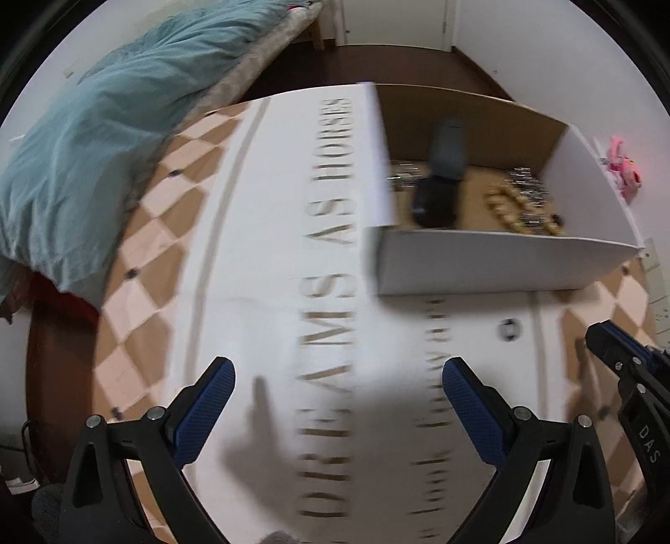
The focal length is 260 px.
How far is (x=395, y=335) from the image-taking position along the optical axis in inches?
5.46

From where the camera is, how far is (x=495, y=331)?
5.21 inches

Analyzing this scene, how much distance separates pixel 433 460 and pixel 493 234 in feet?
0.390

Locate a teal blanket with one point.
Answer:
(76, 151)

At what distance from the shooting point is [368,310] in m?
0.145

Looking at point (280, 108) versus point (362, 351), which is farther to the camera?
point (280, 108)

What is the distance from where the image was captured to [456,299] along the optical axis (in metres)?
0.143

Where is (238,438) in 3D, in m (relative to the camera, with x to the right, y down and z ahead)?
(-0.057, 0.090, 0.123)

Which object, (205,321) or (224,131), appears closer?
(205,321)

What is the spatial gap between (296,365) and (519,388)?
0.136 metres

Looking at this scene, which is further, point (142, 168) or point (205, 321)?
point (142, 168)

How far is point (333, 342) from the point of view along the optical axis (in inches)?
5.53

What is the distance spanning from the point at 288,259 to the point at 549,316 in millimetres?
183

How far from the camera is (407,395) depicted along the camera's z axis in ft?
0.413

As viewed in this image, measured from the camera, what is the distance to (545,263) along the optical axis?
0.325ft

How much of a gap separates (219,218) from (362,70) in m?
1.537

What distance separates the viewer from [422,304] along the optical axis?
144 mm

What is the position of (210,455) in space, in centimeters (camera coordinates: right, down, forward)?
(-7.8, 10.6, 11.8)
